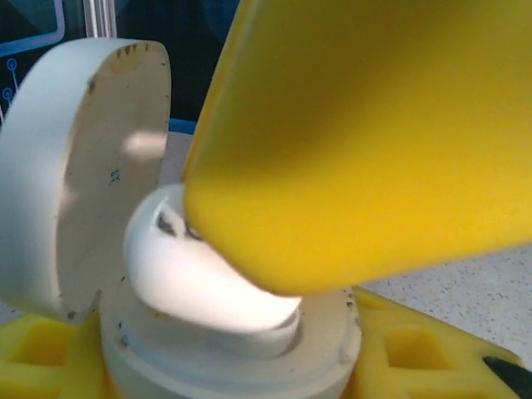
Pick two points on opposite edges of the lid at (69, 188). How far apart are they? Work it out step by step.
Real size ≈ 3.7 cm
Edge pixels: (40, 313), (106, 38)
Size in the image = √((106 - 40)² + (313 - 38)²) = 283 px
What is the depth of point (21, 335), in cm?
6.4
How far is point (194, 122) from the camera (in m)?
0.773
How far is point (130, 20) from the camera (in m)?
0.744
